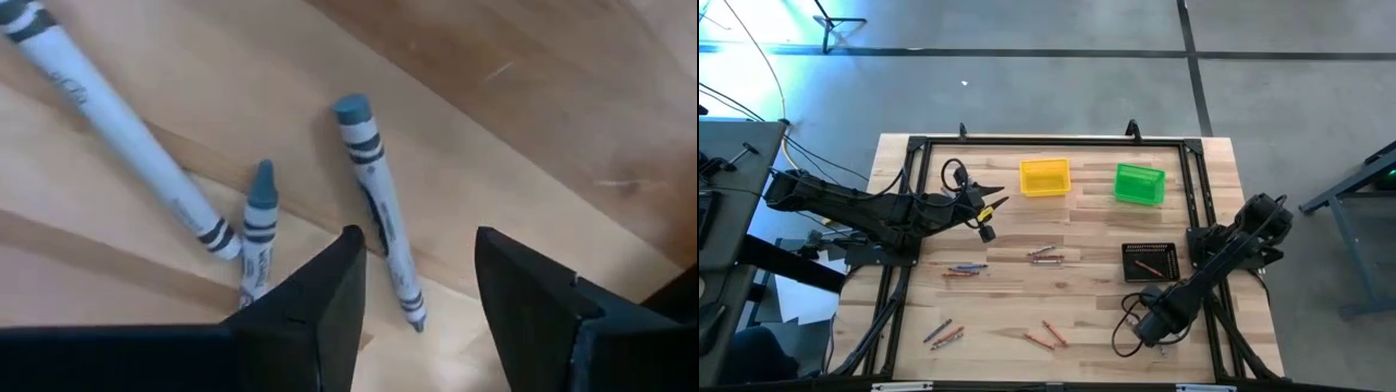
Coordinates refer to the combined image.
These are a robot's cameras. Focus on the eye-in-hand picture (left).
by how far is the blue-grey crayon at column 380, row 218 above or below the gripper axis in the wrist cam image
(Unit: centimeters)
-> 0.4 cm up
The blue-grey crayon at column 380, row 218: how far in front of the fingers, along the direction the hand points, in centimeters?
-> 0.7 cm
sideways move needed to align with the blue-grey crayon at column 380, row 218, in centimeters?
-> 1.3 cm left
